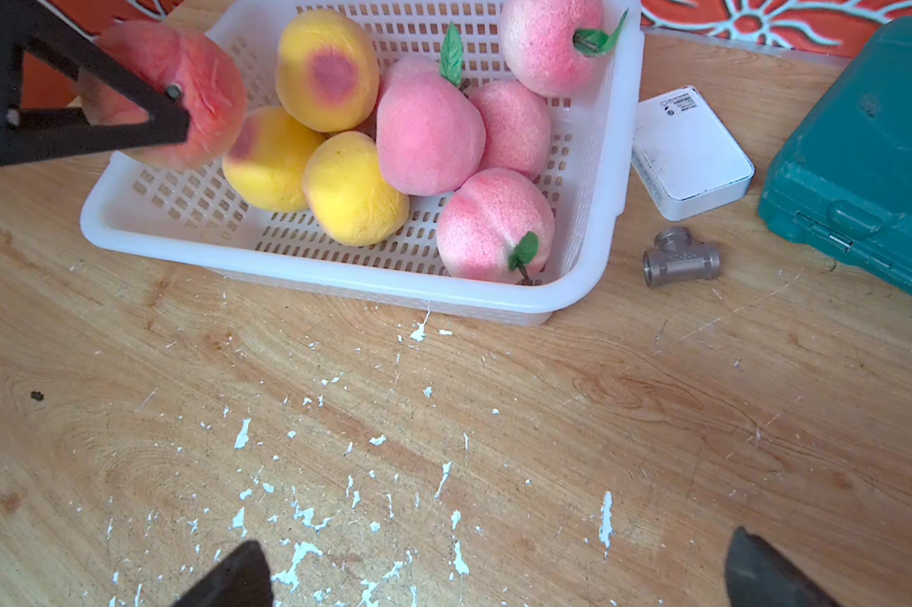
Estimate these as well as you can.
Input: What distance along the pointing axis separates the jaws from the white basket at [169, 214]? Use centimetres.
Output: 28.5 cm
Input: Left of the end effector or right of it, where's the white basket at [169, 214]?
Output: Left
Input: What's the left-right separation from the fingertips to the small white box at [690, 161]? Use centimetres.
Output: Right by 14.4 cm
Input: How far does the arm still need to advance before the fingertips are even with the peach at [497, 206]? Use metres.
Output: 0.230 m
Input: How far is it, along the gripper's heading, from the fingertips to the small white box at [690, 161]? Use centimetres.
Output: 30.7 cm
